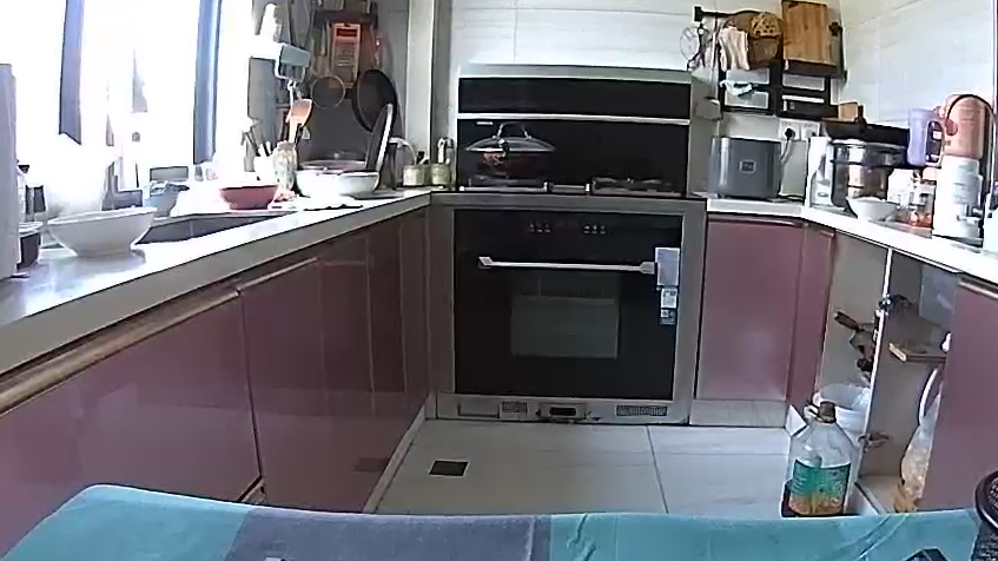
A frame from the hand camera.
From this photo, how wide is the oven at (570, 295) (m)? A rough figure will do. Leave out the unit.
0.9

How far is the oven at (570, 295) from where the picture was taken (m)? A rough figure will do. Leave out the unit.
2.5

